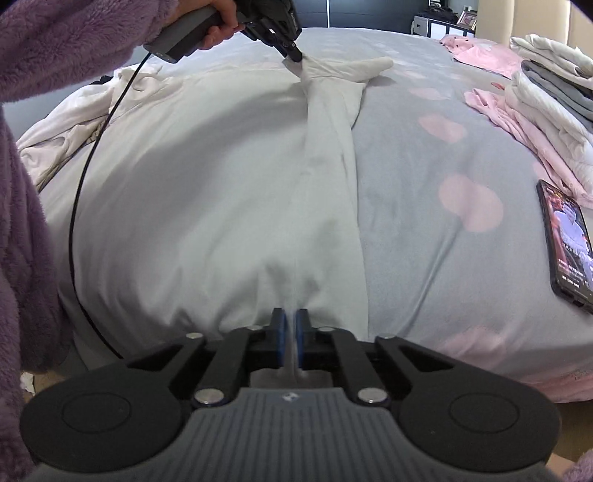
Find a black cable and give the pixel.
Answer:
(80, 185)

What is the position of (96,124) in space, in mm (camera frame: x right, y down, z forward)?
(-381, -242, 396)

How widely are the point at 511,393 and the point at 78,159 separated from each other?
581 millimetres

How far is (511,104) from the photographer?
300 millimetres

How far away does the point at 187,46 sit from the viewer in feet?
0.76

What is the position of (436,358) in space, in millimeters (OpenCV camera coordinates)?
(42, 32, 70)

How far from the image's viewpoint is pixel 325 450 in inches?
1.61

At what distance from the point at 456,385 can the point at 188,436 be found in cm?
6.3

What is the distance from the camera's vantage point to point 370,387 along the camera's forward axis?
5.9 centimetres

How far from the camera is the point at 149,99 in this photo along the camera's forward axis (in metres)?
0.48

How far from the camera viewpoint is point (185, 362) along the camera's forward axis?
69mm

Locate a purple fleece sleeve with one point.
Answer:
(74, 41)

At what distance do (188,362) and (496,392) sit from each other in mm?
83

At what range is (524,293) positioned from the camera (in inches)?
6.06

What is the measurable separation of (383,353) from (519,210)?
0.24m

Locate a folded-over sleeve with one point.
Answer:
(355, 68)

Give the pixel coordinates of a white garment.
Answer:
(207, 192)

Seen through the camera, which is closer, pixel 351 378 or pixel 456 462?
pixel 456 462

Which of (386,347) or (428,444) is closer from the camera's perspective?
(428,444)

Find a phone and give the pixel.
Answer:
(569,240)

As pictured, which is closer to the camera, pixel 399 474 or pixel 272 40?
pixel 399 474

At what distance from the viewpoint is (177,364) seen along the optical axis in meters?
0.07
